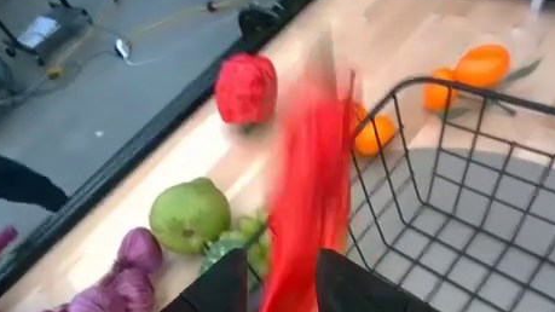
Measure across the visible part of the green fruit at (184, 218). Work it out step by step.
Real span ≈ 7.9 cm
Endpoints: (157, 239), (220, 192)
Span in the image = √((220 - 157)² + (239 - 192)²) = 79 px
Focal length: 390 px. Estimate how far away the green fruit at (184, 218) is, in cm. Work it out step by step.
Depth = focal length · real span / span in the image = 390 · 7.9 / 79 = 39.0 cm
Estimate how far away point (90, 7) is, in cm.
371.1
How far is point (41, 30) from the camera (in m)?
3.453
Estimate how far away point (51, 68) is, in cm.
318.9
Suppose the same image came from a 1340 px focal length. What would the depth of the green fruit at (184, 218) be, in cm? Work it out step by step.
Depth = focal length · real span / span in the image = 1340 · 7.9 / 79 = 134.0 cm
